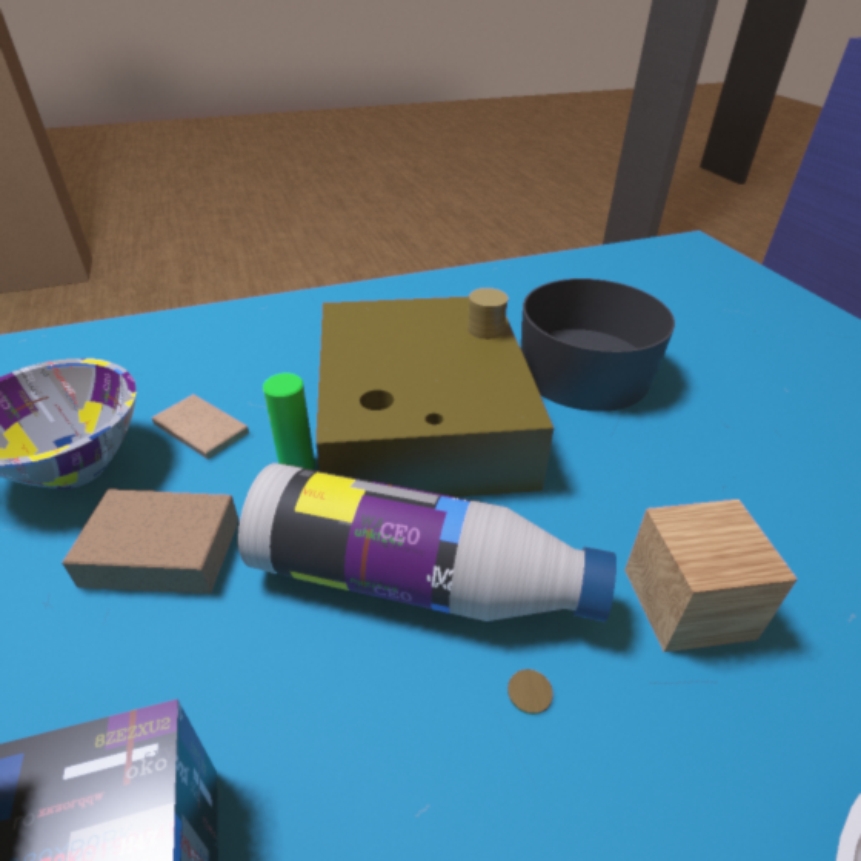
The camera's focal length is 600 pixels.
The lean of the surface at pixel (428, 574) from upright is 28 degrees.
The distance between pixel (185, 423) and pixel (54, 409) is 7.3 centimetres.
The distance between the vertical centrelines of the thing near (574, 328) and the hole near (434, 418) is 15.8 centimetres.
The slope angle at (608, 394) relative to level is 84 degrees.
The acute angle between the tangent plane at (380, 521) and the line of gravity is 68 degrees.
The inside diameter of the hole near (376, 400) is 1.9 centimetres.
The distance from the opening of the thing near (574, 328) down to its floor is 4.0 centimetres.
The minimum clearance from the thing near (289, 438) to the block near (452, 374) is 0.6 centimetres.
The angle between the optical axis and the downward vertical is 50 degrees.
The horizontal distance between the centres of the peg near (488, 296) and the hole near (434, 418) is 9.8 centimetres.
